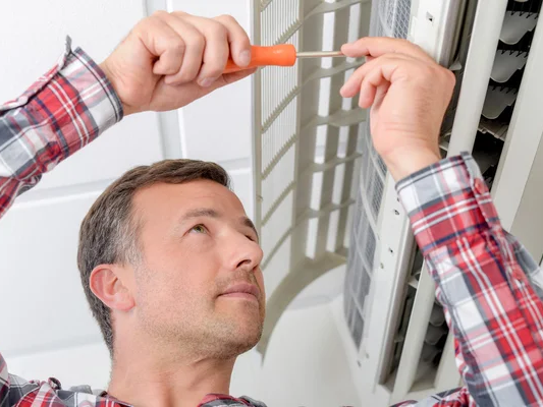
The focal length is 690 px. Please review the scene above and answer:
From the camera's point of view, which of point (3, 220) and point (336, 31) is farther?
point (3, 220)

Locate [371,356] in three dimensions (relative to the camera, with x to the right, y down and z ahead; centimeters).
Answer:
(18, 27, 121)

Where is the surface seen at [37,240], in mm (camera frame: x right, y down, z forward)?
(-561, 89, 1642)

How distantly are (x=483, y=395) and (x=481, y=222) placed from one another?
0.19 metres

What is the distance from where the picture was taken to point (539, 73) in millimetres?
763

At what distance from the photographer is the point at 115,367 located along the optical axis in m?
1.13

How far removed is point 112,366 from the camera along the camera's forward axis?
3.79ft

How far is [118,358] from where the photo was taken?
1.13 m

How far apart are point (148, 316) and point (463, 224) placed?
52cm

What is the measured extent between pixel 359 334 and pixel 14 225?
0.84m

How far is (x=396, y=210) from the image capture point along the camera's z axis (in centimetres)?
91

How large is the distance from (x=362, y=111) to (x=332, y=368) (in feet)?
1.99

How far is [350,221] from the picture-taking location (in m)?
1.35

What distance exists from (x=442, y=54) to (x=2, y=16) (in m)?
0.87

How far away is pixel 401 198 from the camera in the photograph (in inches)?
30.1

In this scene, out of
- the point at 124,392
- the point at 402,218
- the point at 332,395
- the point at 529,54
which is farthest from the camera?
the point at 332,395

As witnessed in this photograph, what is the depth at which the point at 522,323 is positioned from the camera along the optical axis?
2.41 ft

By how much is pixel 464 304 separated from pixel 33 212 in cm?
113

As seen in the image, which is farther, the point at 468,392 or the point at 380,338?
the point at 380,338

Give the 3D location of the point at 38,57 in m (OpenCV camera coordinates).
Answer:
(-0.45, -0.28, 1.32)

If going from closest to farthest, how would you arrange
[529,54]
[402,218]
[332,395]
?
[529,54]
[402,218]
[332,395]

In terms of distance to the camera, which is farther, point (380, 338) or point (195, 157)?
point (195, 157)

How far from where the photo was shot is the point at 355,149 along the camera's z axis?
121cm
